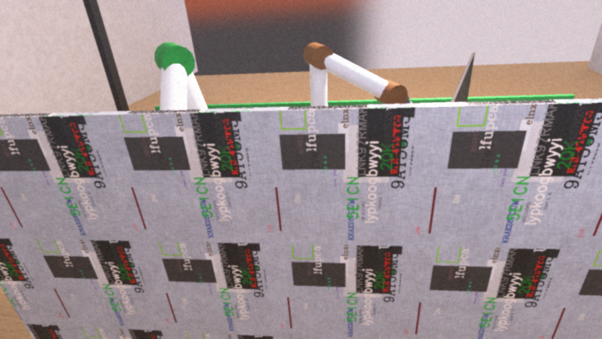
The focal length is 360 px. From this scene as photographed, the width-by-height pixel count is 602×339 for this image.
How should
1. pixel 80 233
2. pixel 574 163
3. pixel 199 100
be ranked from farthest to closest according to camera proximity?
pixel 199 100
pixel 80 233
pixel 574 163

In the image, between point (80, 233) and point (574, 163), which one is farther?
point (80, 233)

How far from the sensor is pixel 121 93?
2.336 meters

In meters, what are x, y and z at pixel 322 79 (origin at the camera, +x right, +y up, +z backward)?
(0.080, 0.343, -1.359)

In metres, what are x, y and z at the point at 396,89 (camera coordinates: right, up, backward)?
(0.340, 0.285, -1.271)

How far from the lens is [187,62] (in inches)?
44.56

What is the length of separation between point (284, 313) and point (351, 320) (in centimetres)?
17.6

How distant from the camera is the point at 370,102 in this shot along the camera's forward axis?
170.9 centimetres

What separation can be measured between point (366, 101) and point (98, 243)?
4.144 ft

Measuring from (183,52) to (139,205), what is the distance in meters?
0.535

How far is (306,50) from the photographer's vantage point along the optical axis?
1352 millimetres

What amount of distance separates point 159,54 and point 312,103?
578 mm

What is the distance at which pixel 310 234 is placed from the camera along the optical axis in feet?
2.653

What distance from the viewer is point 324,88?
1382mm

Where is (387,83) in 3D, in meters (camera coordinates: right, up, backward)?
(0.314, 0.314, -1.302)

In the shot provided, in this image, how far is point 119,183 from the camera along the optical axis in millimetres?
797

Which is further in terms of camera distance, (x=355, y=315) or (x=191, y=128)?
(x=355, y=315)

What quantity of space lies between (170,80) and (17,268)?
663mm

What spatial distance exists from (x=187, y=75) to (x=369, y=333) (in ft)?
3.072

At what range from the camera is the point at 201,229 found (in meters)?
0.833

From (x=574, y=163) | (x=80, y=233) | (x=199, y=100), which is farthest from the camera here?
(x=199, y=100)

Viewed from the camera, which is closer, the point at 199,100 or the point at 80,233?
the point at 80,233

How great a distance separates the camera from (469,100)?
1.657m
